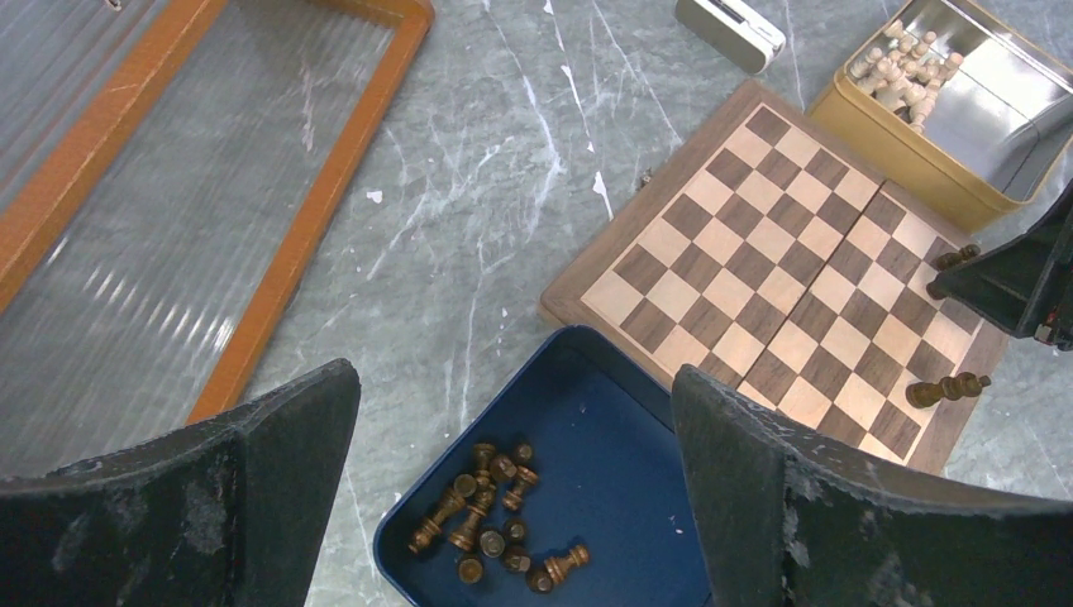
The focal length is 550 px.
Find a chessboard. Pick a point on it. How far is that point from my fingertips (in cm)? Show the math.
Where the fingertips would meet: at (512, 371), depth ~ 14.9 cm
Chessboard: at (754, 272), depth ~ 40.7 cm
Forward = object depth - fingertip depth = 40.7 - 14.9 = 25.8 cm
Right of the fingertips ~ 17.0 cm
Down from the fingertips ~ -4.3 cm
Straight-line distance = sqrt(forward**2 + right**2 + down**2) = sqrt(25.8**2 + 17.0**2 + (-4.3)**2) = 31.2 cm
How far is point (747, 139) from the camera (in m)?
0.451
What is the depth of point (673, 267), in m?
0.401
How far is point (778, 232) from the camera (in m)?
0.423
